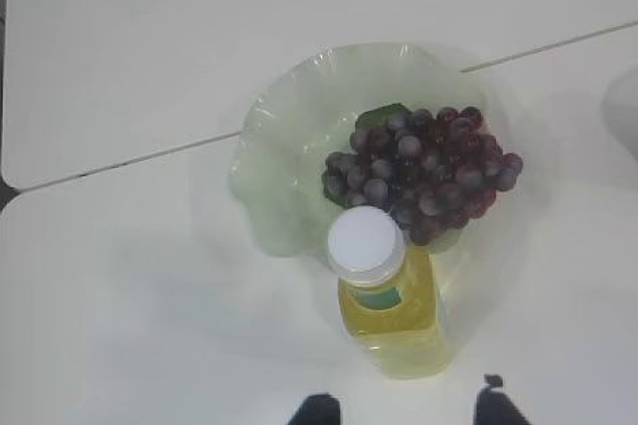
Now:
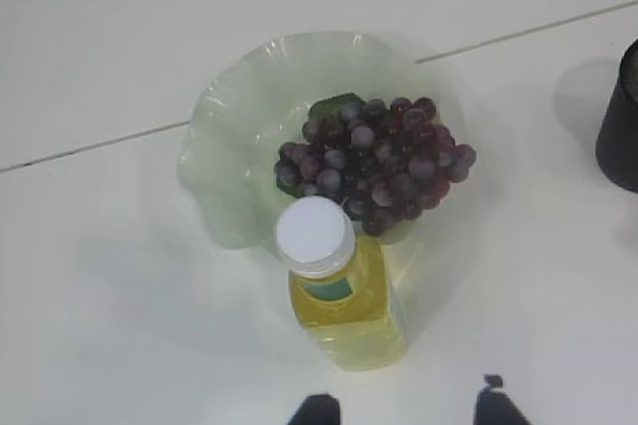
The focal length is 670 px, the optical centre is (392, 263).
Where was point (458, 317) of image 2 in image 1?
[504, 327]
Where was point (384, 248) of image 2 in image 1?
[432, 256]
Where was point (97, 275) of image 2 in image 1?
[150, 282]
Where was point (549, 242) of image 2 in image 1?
[598, 252]
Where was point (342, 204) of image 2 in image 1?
[389, 213]
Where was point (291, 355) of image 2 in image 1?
[337, 363]
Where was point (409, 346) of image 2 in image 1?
[454, 355]
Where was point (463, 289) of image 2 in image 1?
[510, 298]
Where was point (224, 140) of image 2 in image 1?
[273, 150]
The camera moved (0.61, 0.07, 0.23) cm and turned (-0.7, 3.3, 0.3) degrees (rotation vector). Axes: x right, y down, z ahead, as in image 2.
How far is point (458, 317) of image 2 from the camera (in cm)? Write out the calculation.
Match in image 1: (504, 327)
Lens distortion: small
Corrected for the turn = (504, 327) rotated by (0.7, -3.3, -0.3) degrees = (465, 318)
Parallax in x = 465 - 458 = 7 px, too small to triangulate
Estimated depth: about 53.2 cm
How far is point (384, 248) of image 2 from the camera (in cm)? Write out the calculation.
Match in image 1: (432, 256)
Lens distortion: small
Corrected for the turn = (432, 256) rotated by (0.7, -3.3, -0.3) degrees = (393, 248)
Parallax in x = 393 - 384 = 9 px, too small to triangulate
Estimated depth: about 56.3 cm
